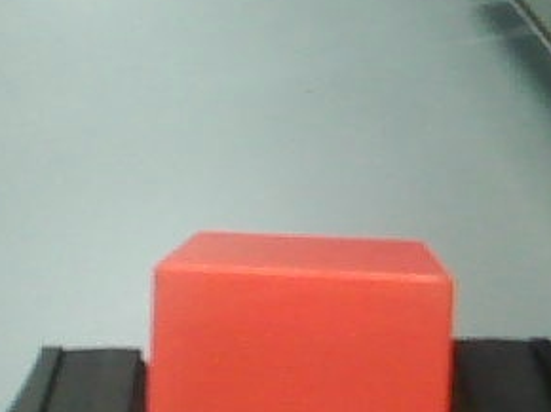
* **pixel (306, 223) range from camera (metres):** 1.37
* **pixel (181, 228) camera distance (metres):** 1.37
* **estimated depth of pixel (379, 215) (metres):** 1.37
* **Euclidean distance pixel (464, 213) to pixel (181, 228) (metres):** 0.41
* **camera depth of pixel (50, 12) (metres):** 1.70
* **pixel (464, 213) distance from viewpoint (metres):** 1.37
